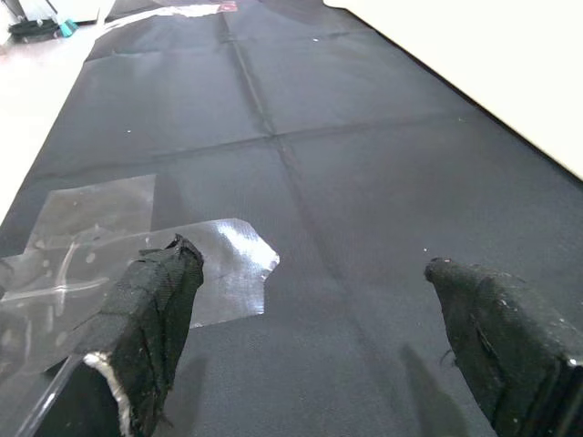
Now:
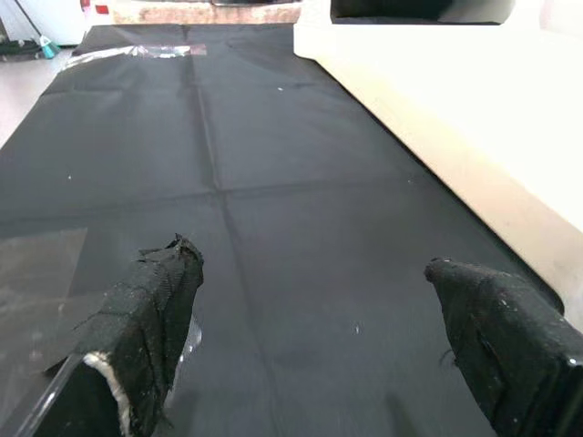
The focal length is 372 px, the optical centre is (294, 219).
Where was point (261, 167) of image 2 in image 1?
[310, 113]
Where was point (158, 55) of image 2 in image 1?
[191, 15]
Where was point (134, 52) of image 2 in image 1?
[166, 13]
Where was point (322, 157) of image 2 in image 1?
[368, 100]
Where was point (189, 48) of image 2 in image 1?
[219, 6]
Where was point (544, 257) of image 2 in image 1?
out of view
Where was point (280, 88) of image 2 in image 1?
[315, 39]
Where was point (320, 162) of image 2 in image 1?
[367, 106]
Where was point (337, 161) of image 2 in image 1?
[384, 104]
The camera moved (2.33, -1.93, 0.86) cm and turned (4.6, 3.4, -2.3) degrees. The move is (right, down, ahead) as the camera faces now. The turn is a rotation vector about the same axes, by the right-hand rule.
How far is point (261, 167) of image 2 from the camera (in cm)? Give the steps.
In image 1: (310, 113)
Lens distortion: small
Without the rotation = (310, 113) rotated by (-4.6, -3.4, 2.3) degrees = (291, 145)
Parallax in x = 291 - 261 = 30 px
Pixels from centre = 291 - 294 = -3 px
Depth = (focal length × move right - pixels from centre × move ahead) / parallax = (372 × 2.33 - (-3) × 0.86) / 30 = (866.76 - (-2.58)) / 30 = 869.34 / 30 = 29.0 cm
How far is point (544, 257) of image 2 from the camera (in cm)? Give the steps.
In image 1: out of view, so can't triangulate
Depth by eye ≈ 20.5 cm
